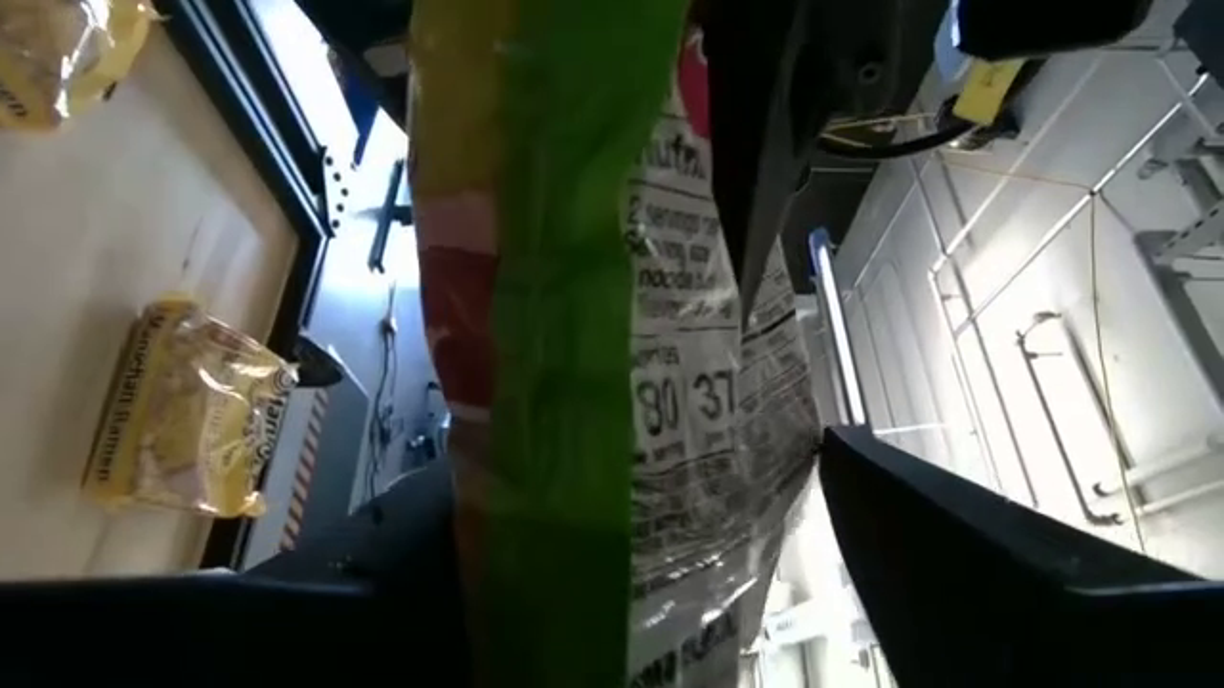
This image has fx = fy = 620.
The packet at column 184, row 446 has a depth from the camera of 34.9 centimetres.
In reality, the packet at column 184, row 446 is 10.3 centimetres wide.
